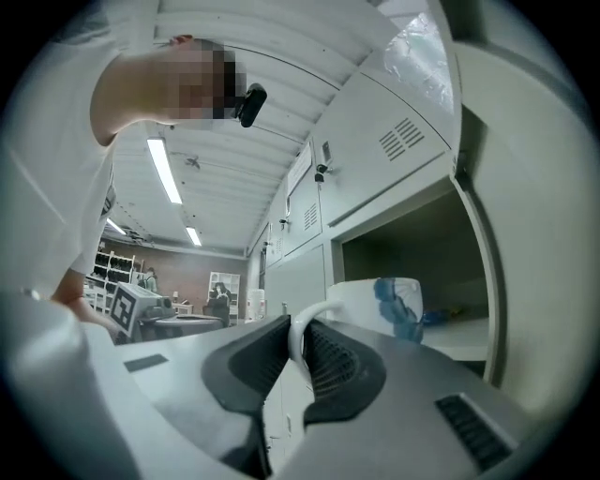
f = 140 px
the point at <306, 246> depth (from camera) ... 41.0 cm
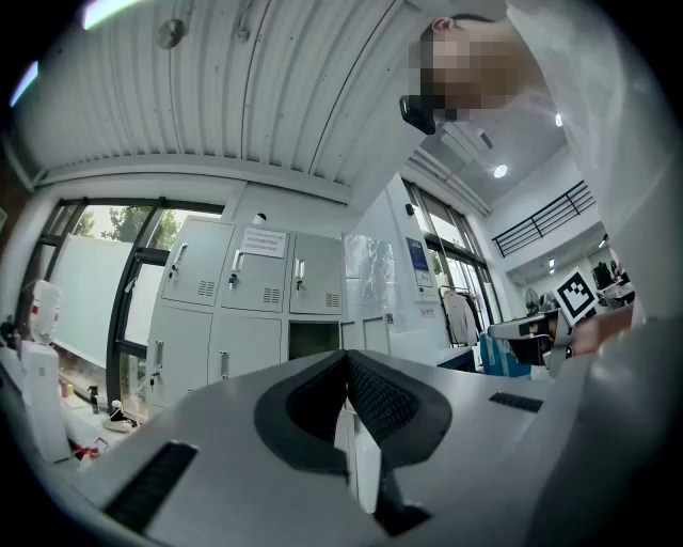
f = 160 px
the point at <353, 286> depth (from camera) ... 93.4 cm
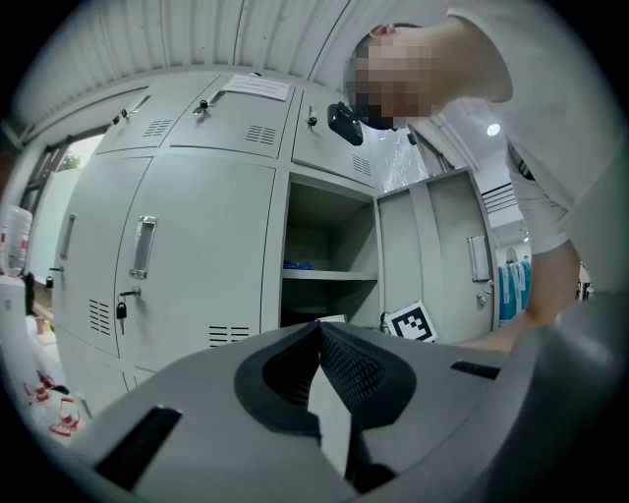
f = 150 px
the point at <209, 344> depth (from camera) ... 19.1 cm
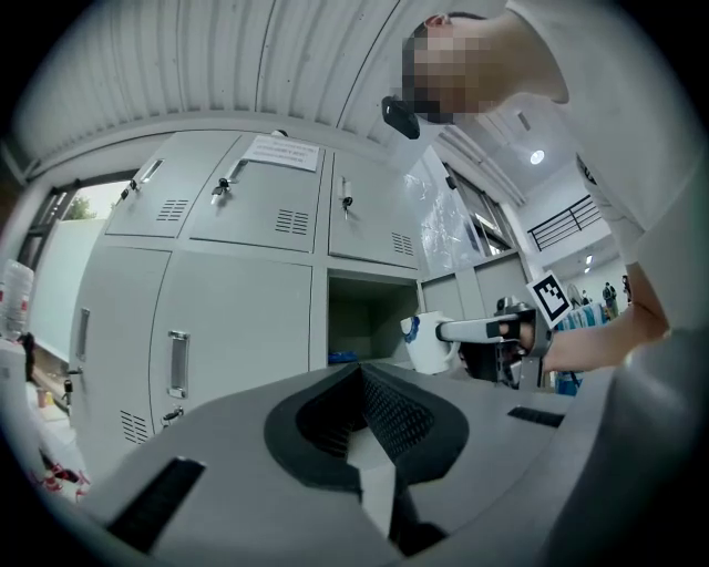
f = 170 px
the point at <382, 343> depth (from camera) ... 64.8 cm
